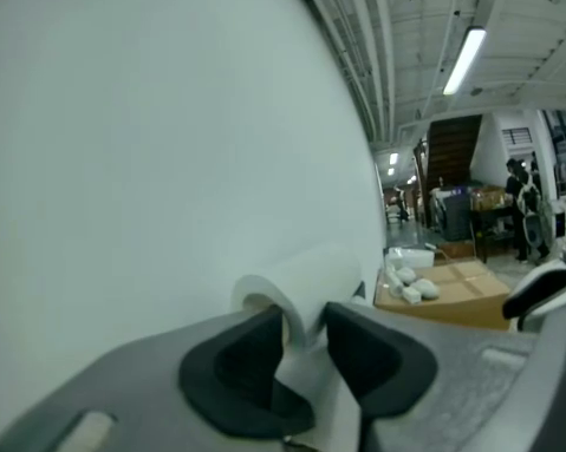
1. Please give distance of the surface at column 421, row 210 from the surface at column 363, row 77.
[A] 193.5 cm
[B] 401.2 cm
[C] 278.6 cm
[B]
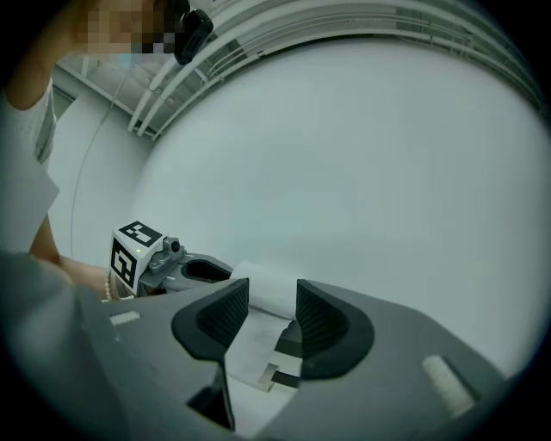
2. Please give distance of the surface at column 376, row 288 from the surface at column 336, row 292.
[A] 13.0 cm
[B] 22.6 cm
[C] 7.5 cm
[A]
